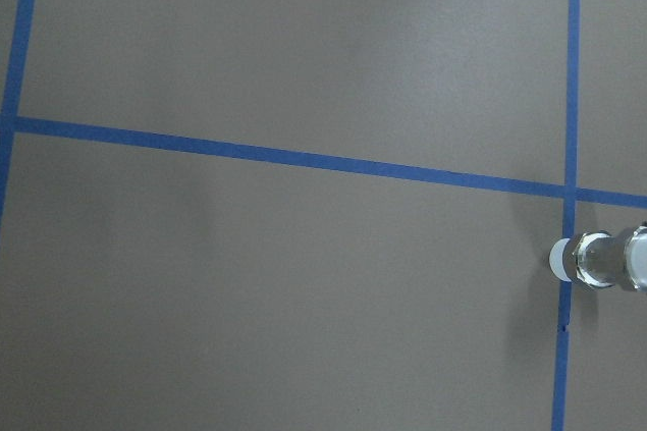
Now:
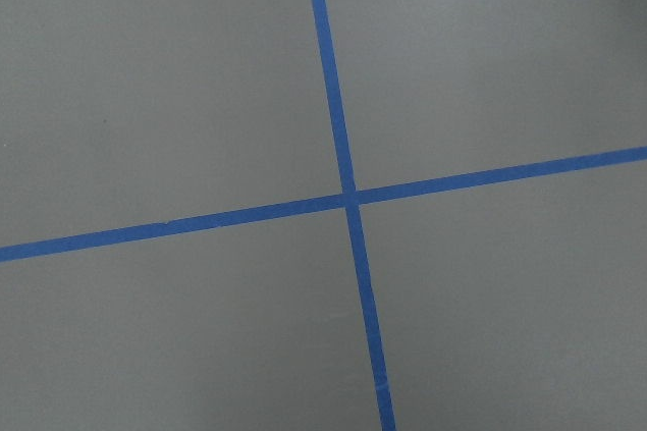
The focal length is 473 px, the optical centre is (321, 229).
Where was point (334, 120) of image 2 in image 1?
[19, 36]
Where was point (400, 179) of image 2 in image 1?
[74, 118]
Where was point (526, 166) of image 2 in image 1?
[220, 144]
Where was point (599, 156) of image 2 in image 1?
[303, 156]
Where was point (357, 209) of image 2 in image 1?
[14, 136]
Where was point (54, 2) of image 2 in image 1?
out of view
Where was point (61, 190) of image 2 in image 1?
out of view
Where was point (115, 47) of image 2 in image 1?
out of view
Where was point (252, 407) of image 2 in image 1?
out of view
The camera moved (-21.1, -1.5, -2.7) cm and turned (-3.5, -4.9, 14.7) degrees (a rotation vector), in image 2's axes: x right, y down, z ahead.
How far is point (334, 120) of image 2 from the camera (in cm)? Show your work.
Match in image 1: (19, 36)
Lens distortion: small
With the camera's turn undone = (19, 36) rotated by (3.5, 4.9, -14.7) degrees = (27, 89)
Shift in x = 27 − 334 = -307 px
Pixels from centre = 27 − 321 = -294 px
Depth = (focal length × move right − pixels from centre × move ahead) ÷ shift = (473 × (-21.1) − (-294) × (-2.7)) ÷ (-307) = (-9980.3 − 793.8) ÷ (-307) = -10774.1 ÷ (-307) = 35.1 cm
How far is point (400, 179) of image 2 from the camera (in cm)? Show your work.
Match in image 1: (74, 118)
Lens distortion: small
With the camera's turn undone = (74, 118) rotated by (3.5, 4.9, -14.7) degrees = (98, 152)
Shift in x = 98 − 400 = -302 px
Pixels from centre = 98 − 321 = -223 px
Depth = (focal length × move right − pixels from centre × move ahead) ÷ shift = (473 × (-21.1) − (-223) × (-2.7)) ÷ (-302) = (-9980.3 − 602.1) ÷ (-302) = -10582.4 ÷ (-302) = 35.0 cm
